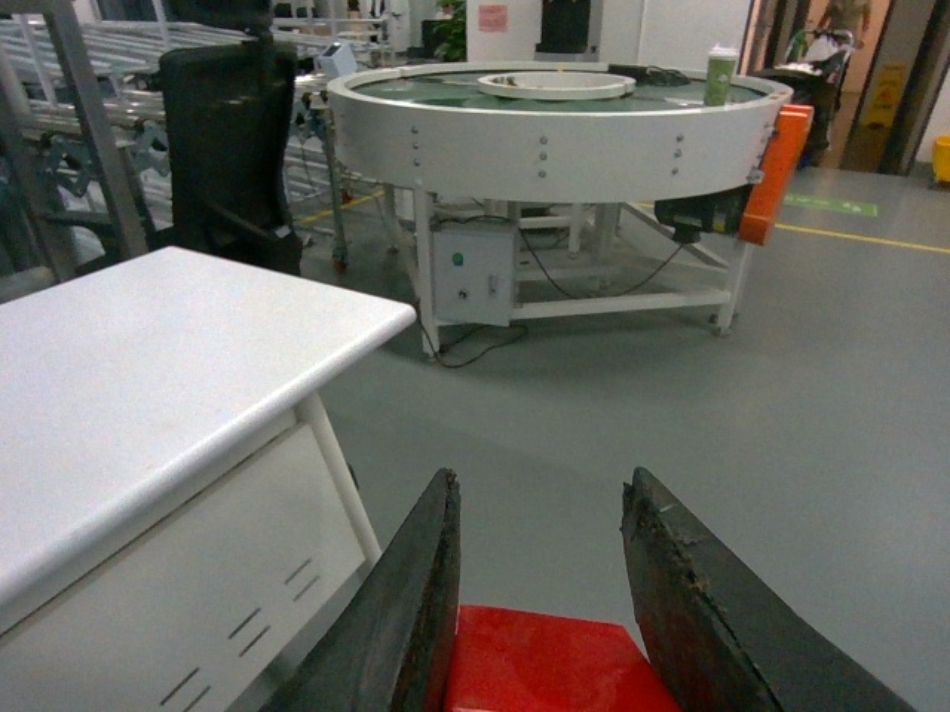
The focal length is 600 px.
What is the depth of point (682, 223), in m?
2.04
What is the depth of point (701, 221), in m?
2.00
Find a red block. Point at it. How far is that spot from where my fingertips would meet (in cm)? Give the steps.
Where the fingertips would meet: pixel (536, 506), depth ≈ 10.1 cm
Red block: pixel (542, 668), depth ≈ 7.6 cm
Forward = object depth − fingertip depth = 7.6 − 10.1 = -2.5 cm
Right of the fingertips ≈ -0.1 cm
Down from the fingertips ≈ 1.5 cm
Total distance = √(forward² + right² + down²) = √((-2.5)² + (-0.1)² + 1.5²) = 2.9 cm
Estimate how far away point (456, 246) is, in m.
1.86
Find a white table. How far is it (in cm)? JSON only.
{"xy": [135, 371], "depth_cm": 63.3}
